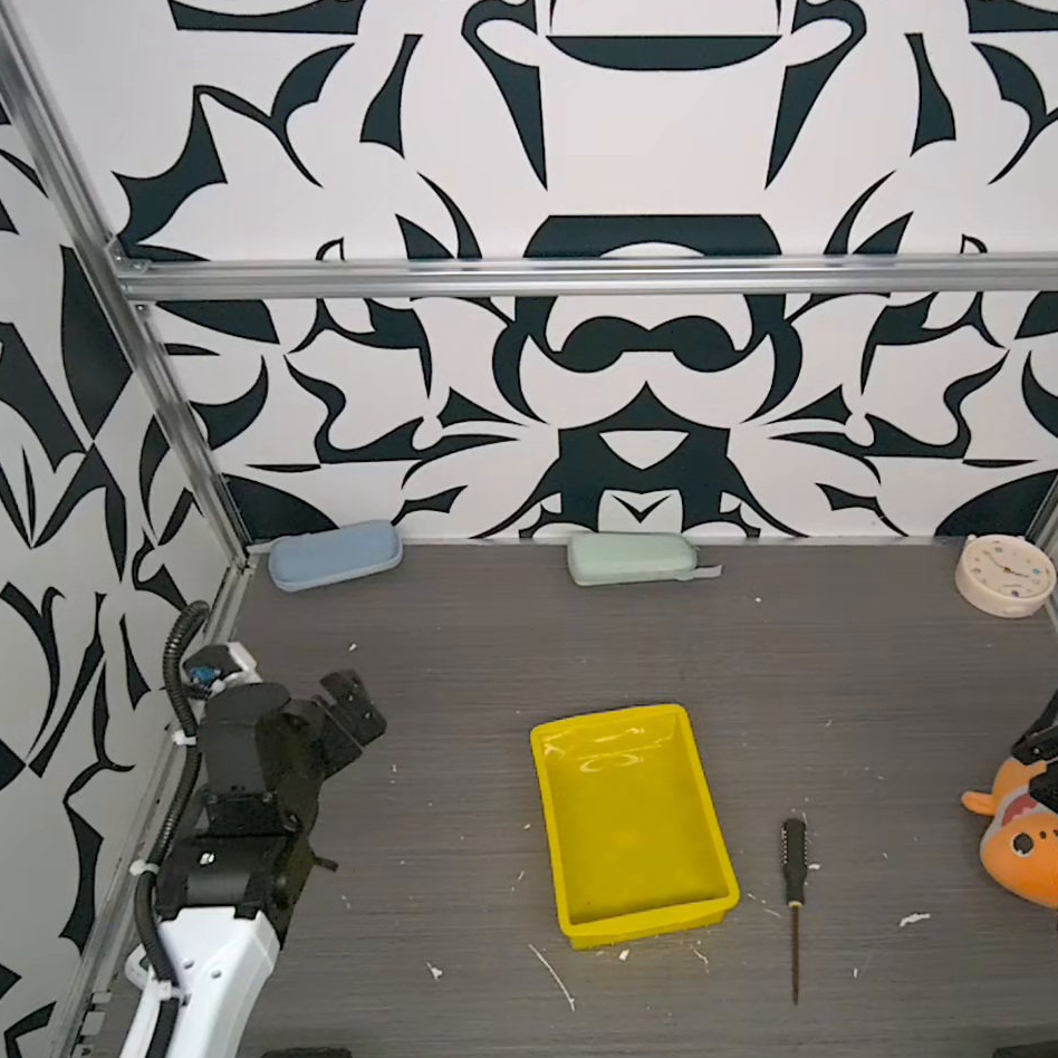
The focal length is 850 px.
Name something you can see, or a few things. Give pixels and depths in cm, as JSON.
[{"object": "black handled screwdriver", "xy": [792, 840], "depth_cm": 92.3}, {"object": "green eyeglass case", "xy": [593, 560], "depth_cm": 117.1}, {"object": "yellow plastic bin", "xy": [635, 846], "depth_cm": 93.0}, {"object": "pink round clock", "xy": [1003, 575], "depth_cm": 116.5}]
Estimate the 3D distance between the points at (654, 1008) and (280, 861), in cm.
44.0
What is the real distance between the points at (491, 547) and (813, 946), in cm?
69.9
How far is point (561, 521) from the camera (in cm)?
124.9
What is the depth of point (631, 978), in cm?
85.0
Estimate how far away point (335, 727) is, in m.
0.703
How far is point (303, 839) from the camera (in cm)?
58.7
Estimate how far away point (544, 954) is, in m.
0.864
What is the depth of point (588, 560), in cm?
117.6
